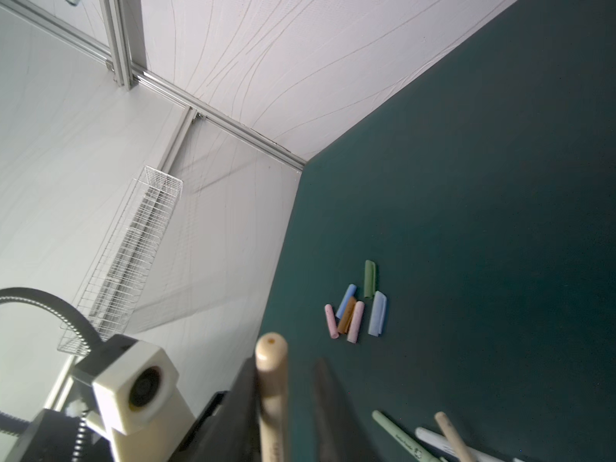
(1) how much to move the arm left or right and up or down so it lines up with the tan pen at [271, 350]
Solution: 0.004 m left, 0.019 m up
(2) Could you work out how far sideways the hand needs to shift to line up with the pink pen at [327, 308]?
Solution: 0.080 m right
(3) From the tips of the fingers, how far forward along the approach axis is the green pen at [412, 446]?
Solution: 0.077 m
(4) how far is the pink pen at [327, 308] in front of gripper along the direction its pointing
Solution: 0.294 m
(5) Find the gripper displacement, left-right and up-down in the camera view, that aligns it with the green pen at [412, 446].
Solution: 0.129 m right, 0.222 m down
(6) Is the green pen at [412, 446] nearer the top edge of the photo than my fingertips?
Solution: no
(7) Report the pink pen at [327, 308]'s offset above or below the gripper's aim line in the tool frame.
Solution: 0.256 m down
